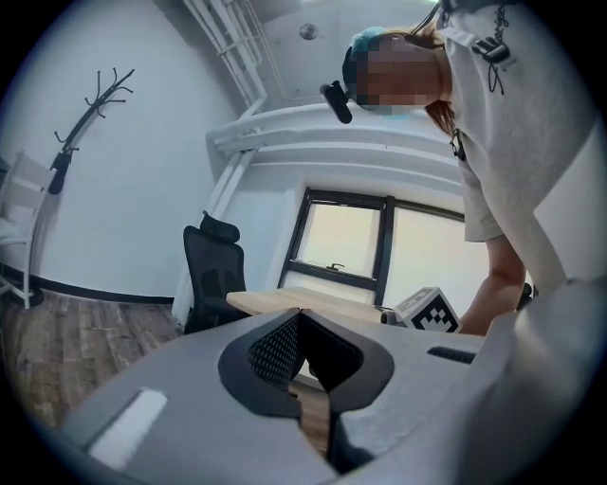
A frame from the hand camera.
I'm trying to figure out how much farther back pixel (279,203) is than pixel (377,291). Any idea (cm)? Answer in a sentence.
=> The depth of pixel (279,203) minus the depth of pixel (377,291) comes out to 25 cm.
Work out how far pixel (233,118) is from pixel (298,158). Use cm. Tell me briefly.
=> The estimated distance from pixel (298,158) to pixel (233,118) is 122 cm.
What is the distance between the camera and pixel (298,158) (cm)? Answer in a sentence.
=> The estimated depth of pixel (298,158) from the camera is 148 cm.
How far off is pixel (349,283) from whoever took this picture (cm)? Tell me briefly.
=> Measured from the camera, pixel (349,283) is 124 cm away.
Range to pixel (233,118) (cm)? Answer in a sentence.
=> The distance from the camera to pixel (233,118) comes out to 157 cm.
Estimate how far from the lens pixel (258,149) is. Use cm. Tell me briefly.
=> From the lens, pixel (258,149) is about 154 cm away.
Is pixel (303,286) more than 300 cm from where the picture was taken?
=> Nope.
